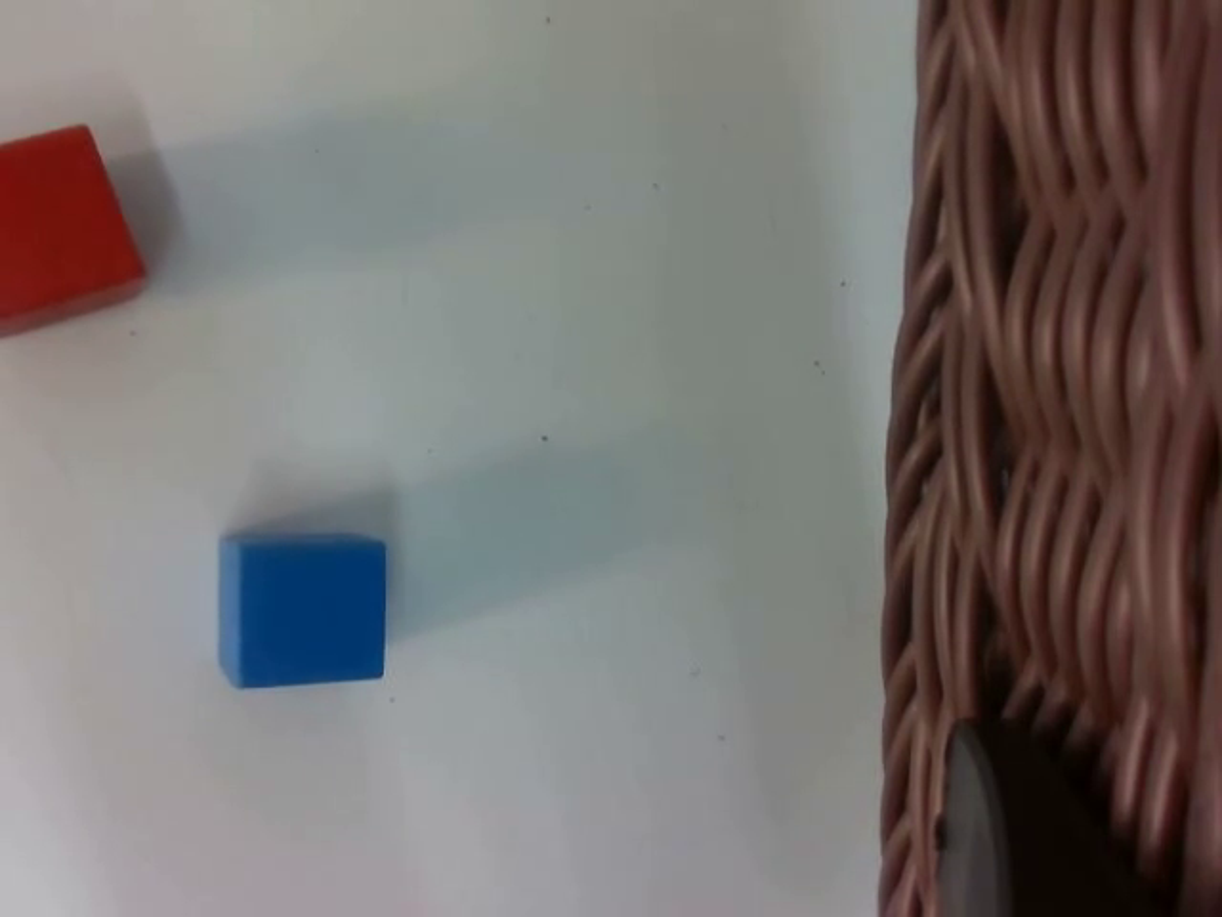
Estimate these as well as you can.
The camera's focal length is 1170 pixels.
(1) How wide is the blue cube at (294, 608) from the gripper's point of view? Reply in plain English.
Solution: The blue cube at (294, 608) is roughly 0.033 m across.
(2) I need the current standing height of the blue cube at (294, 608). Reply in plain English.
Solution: The blue cube at (294, 608) stands 0.028 m high.
